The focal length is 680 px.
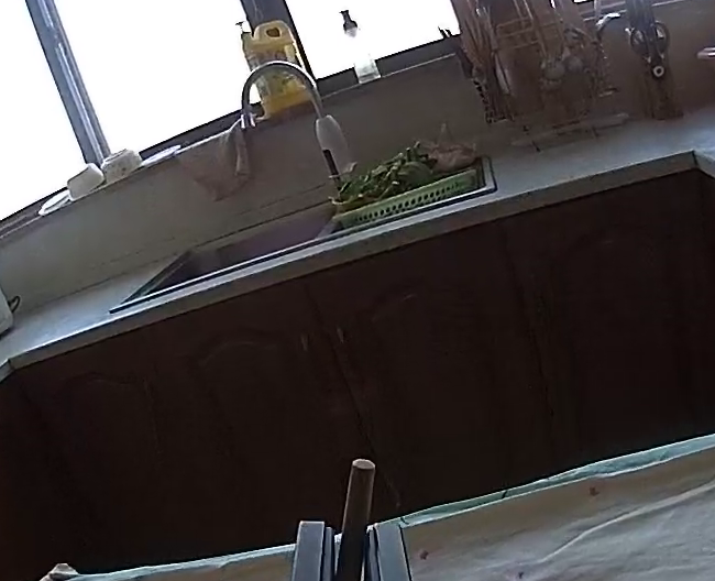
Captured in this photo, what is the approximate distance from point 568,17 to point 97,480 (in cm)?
145.2

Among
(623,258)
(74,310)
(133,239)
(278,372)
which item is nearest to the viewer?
(623,258)

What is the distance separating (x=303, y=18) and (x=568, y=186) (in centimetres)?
100.9

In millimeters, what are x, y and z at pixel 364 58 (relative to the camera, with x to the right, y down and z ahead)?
(20, -589, 1653)

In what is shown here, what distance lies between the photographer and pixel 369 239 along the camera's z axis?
3.774 feet

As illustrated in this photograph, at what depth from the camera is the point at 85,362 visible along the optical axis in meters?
1.314

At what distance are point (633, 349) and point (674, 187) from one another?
11.74 inches

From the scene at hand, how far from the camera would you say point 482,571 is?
0.381 metres

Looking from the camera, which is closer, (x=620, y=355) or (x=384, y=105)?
(x=620, y=355)

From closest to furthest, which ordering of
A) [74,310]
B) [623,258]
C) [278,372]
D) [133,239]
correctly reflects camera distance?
1. [623,258]
2. [278,372]
3. [74,310]
4. [133,239]

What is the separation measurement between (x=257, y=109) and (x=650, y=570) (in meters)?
1.528

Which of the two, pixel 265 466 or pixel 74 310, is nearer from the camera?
pixel 265 466

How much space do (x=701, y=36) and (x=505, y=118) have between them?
0.510 meters

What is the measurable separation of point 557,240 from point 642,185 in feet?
0.573

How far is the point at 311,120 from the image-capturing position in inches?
63.33

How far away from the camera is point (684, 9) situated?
1312 mm

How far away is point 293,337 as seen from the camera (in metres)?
1.232

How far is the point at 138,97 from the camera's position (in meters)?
1.911

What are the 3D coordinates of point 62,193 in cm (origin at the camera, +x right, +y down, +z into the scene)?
(-89.2, -31.3, 191.8)

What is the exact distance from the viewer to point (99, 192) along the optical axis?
180.2 centimetres

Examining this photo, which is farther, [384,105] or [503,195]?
[384,105]

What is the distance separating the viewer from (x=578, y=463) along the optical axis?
123.2cm

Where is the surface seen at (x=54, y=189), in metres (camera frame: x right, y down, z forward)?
(-0.968, -0.343, 2.020)
